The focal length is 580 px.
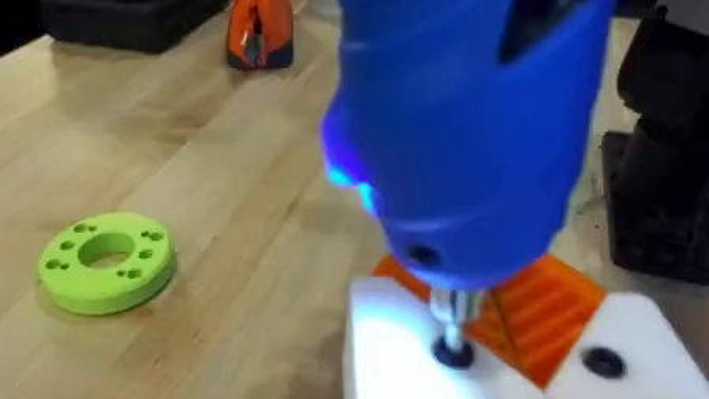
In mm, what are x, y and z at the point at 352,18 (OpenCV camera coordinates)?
(-1, -36, 117)

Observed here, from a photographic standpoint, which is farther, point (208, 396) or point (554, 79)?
point (208, 396)

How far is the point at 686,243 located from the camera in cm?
44.2

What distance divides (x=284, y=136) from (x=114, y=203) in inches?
6.85

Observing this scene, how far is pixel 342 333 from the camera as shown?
36.6 centimetres

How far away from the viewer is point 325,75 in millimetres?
685

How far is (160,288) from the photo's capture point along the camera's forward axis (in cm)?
38.8

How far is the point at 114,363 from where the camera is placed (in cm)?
33.7

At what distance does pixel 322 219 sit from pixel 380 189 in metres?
0.335

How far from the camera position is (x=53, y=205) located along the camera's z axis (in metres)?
0.459

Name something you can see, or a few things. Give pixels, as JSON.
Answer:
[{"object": "white holder", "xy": [393, 383]}]

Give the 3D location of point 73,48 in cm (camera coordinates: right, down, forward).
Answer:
(-35.8, -19.3, 72.2)

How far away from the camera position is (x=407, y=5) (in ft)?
0.357

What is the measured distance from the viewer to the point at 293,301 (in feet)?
1.268

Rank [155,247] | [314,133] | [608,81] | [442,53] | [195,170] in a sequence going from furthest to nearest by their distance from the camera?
[608,81] → [314,133] → [195,170] → [155,247] → [442,53]

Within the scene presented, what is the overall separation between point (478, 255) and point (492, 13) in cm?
5.4

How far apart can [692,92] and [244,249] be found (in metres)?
0.327

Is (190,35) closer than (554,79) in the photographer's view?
No
